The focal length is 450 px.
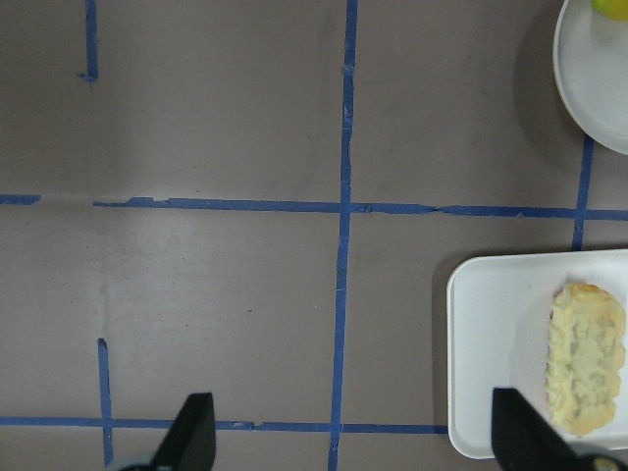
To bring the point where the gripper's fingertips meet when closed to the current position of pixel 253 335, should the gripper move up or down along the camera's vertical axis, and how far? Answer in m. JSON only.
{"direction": "down", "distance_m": 0.047}

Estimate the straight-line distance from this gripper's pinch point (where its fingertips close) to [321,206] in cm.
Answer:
30.7

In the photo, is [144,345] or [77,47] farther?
[144,345]

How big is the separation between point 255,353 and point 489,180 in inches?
11.74

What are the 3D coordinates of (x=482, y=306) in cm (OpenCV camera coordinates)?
(16.9, 7.7, 47.2)

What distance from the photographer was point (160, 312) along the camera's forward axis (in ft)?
1.535

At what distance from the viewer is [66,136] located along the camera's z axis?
1.438 feet

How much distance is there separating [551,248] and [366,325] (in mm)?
206

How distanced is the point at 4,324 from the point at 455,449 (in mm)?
499

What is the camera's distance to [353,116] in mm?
441

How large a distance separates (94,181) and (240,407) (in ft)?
0.912

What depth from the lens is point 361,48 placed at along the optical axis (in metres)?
0.432

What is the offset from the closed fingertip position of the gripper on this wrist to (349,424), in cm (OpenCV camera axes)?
(2.2, 14.8, 33.2)

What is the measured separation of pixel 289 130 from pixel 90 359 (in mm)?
316

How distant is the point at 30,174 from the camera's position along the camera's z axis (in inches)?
17.44

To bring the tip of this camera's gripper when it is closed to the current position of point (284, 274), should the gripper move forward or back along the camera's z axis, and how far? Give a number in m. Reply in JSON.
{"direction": "forward", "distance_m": 0.305}

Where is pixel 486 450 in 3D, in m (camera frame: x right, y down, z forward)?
(0.182, 0.240, 0.496)

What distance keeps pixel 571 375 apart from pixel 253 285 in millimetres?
329

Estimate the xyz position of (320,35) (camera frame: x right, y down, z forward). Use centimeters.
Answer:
(0.0, -18.6, 42.9)

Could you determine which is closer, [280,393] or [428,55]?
[428,55]

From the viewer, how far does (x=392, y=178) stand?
451 mm

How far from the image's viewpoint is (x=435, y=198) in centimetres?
45.5

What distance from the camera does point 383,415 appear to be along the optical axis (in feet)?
1.608

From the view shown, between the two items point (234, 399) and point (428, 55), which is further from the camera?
point (234, 399)

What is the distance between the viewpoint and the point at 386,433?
49.3cm
